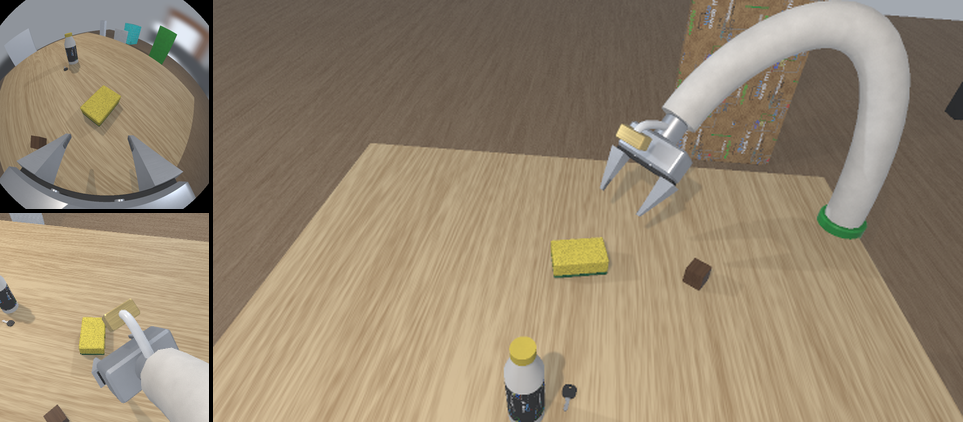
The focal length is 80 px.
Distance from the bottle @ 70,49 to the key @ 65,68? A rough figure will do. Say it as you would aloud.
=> Four inches.
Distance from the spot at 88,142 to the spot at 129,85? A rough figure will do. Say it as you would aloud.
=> Nine inches.
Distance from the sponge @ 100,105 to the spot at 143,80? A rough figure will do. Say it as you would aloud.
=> Nine inches.
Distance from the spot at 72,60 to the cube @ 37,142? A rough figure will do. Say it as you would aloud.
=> Thirteen inches.
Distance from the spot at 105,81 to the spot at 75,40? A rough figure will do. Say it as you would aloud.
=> Twenty-three inches.
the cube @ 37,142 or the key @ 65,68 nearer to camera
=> The cube.
